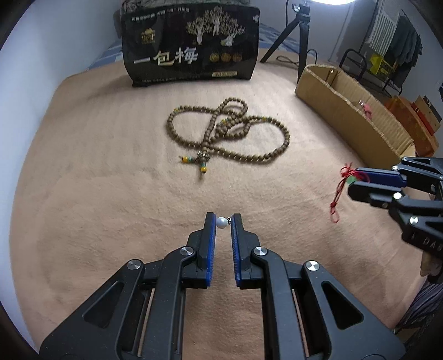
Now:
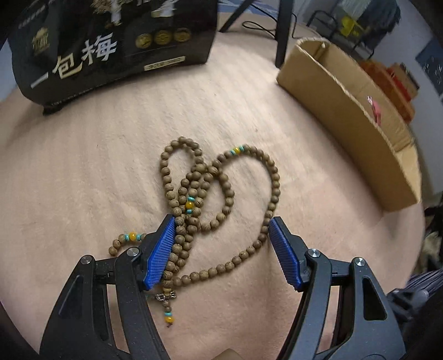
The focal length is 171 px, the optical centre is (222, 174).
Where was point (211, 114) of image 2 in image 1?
[251, 103]
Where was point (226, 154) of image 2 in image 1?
[258, 120]
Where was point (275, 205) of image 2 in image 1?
[285, 146]
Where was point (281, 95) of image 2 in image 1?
[297, 101]
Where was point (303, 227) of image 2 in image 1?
[306, 166]
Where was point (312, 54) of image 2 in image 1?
[322, 76]
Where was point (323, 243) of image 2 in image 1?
[323, 183]
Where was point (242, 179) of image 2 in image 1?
[267, 132]
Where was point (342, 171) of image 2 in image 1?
[340, 148]
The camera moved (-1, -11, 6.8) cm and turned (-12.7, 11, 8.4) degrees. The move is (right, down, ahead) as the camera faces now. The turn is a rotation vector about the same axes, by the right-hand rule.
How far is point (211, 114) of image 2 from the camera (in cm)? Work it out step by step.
Same point in image 1: (251, 103)
Lens distortion: too large to triangulate
Estimated depth ≈ 15.1 cm
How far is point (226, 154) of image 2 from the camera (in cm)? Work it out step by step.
Same point in image 1: (258, 120)
Lens distortion: small
Corrected for the turn = (258, 120) rotated by (12.7, -11, -8.4) degrees = (215, 73)
Disparity in y = 73 − 154 = -81 px
Pixels from centre = 73 − 174 = -101 px
Depth = (focal length × move down − pixels from centre × move ahead) / disparity = (171 × (-11) − (-101) × 6.8) / (-81) = (-1881 − (-686.8)) / (-81) = -1194.2 / (-81) = 14.7 cm
